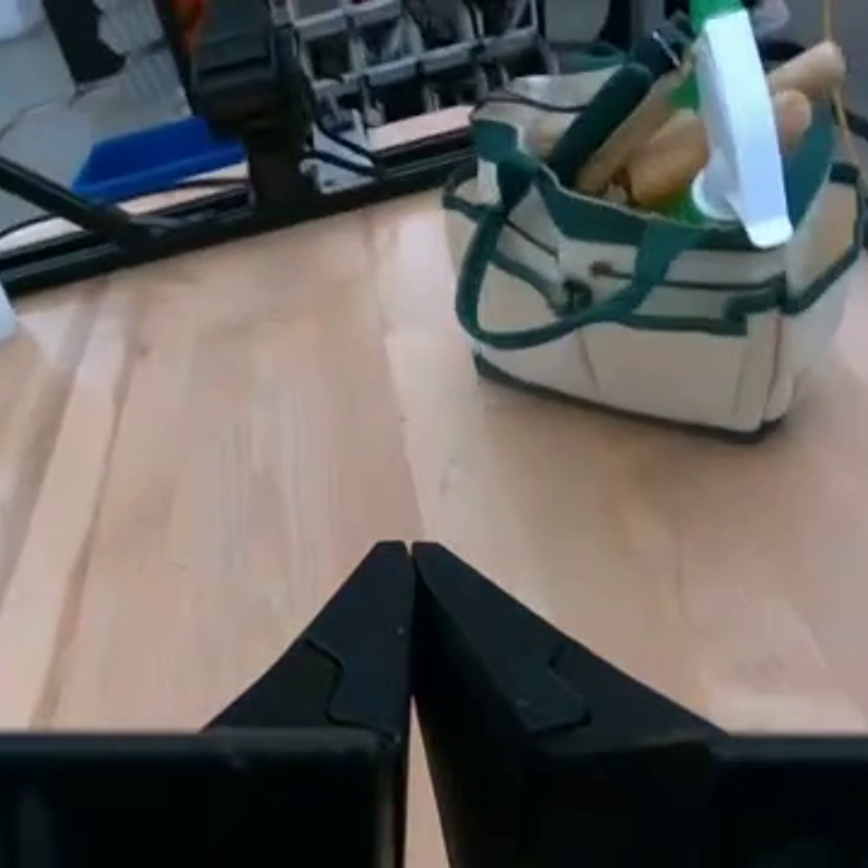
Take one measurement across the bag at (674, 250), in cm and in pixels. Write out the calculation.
Real size: about 19.4 cm
Edge pixels: (445, 195), (844, 291)
Size in the image = sqrt((844 - 445)^2 + (291 - 195)^2) = 410 px
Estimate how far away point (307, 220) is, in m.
0.716
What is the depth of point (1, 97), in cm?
423.9
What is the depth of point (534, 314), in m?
0.382
